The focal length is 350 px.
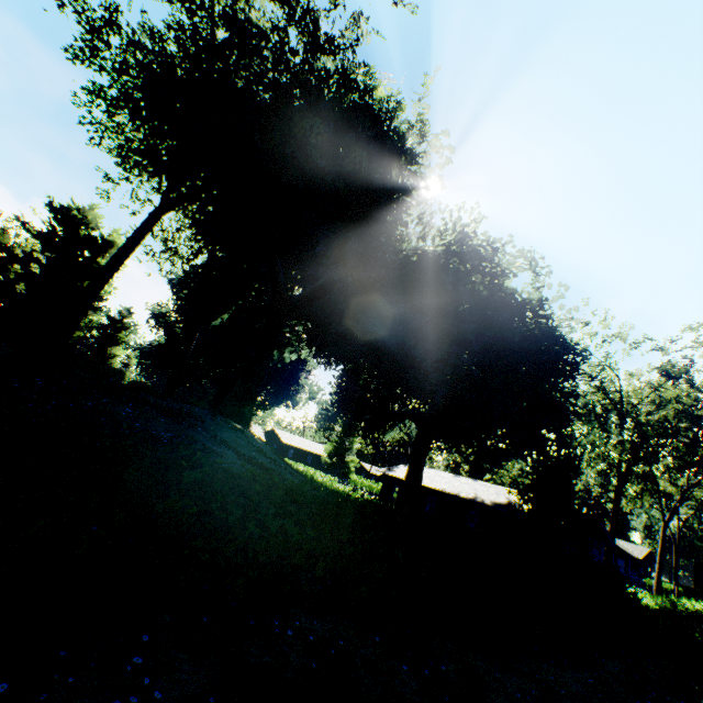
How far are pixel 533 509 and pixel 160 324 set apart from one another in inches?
2195

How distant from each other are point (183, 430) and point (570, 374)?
27.0m

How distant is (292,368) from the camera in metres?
54.5

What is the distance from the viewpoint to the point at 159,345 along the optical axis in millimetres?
56562

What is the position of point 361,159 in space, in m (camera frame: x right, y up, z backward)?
(0.53, 9.72, -17.83)

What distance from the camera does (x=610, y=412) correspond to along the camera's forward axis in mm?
30797

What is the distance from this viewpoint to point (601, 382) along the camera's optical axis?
1374 inches

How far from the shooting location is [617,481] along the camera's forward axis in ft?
119

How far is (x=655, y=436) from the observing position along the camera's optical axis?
3359 cm

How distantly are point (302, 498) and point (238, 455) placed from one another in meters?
8.15

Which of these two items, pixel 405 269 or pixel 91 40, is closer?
pixel 91 40

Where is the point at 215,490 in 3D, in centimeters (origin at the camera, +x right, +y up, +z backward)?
(-212, -217, -550)

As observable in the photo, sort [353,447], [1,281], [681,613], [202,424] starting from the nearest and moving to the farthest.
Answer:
[202,424] → [681,613] → [1,281] → [353,447]

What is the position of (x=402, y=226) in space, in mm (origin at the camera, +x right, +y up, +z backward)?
(3556, 8679, -24469)

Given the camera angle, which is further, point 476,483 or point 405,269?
point 476,483

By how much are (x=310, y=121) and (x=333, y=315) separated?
1433 centimetres

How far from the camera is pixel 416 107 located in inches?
1097

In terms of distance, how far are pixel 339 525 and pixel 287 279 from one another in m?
29.3

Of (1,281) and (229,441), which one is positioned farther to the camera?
(1,281)

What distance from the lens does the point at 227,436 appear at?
1608 centimetres

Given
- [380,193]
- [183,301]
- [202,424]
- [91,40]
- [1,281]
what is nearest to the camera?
[91,40]

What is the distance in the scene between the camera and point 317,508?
22.2ft

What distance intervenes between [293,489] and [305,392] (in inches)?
1966
